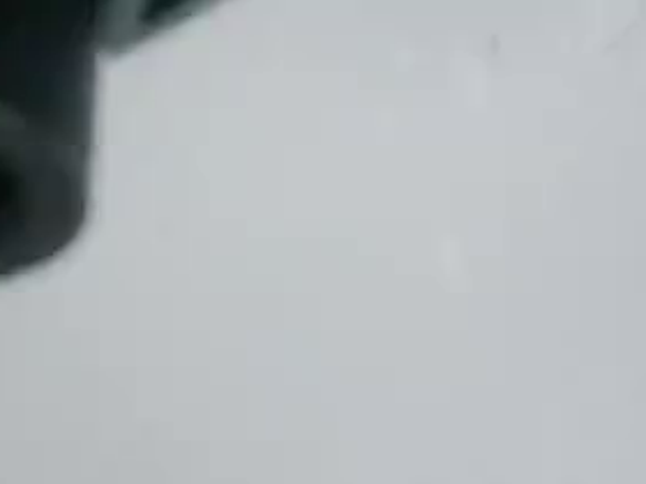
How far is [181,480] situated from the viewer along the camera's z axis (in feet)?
0.909

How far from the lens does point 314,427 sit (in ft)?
0.954

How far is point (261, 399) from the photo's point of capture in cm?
28.8

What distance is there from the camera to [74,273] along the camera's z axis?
0.925 ft

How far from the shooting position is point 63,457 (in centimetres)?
27.0

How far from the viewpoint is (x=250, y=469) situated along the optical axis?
283 millimetres
